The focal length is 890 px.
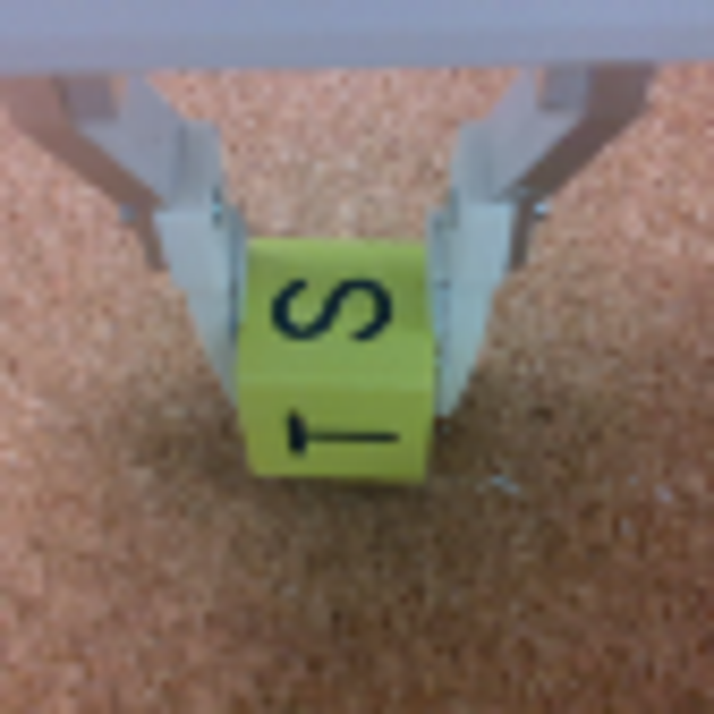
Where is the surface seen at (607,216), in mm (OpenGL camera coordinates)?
(60, 35, -222)

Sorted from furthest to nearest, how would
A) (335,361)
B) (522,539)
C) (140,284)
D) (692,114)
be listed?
1. (692,114)
2. (140,284)
3. (522,539)
4. (335,361)

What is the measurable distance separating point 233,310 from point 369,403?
3.0 cm

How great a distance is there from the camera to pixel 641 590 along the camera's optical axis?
16.9cm

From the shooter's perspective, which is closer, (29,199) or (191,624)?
(191,624)

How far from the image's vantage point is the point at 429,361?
15.6 cm

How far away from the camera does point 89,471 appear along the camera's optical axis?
190 mm

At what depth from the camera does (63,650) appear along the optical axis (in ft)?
0.553

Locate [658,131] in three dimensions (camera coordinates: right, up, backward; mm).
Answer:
(78, 60, -239)

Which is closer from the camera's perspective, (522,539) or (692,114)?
(522,539)

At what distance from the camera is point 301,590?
0.173 m

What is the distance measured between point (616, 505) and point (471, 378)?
4.1cm

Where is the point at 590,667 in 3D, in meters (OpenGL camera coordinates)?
(0.040, -0.056, -0.162)

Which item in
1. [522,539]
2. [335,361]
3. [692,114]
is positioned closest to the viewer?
[335,361]

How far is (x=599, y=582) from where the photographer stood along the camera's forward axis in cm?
17.1

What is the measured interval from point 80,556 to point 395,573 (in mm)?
63

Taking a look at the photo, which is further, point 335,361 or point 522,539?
point 522,539

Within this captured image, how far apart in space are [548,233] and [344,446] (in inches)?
3.32

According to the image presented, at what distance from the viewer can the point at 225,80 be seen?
26.0 cm

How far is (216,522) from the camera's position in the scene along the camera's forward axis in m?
0.182

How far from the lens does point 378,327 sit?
0.519 feet

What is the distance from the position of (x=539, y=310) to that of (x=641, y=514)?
2.09 inches

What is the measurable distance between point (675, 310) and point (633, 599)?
7.0cm
